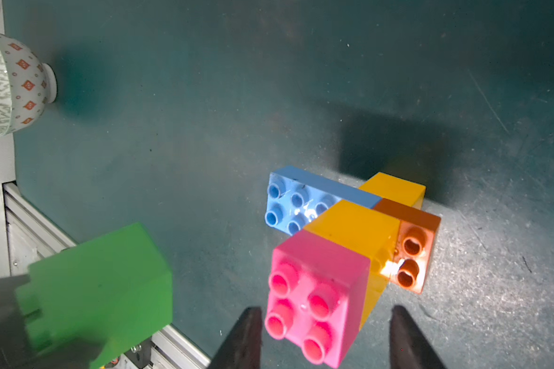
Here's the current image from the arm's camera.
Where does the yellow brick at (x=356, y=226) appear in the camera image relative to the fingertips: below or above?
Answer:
The yellow brick at (x=356, y=226) appears above the fingertips in the camera image.
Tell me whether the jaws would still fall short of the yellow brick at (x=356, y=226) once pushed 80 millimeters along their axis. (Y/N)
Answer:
N.
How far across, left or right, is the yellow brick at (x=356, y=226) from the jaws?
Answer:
Approximately 17 millimeters to the right.
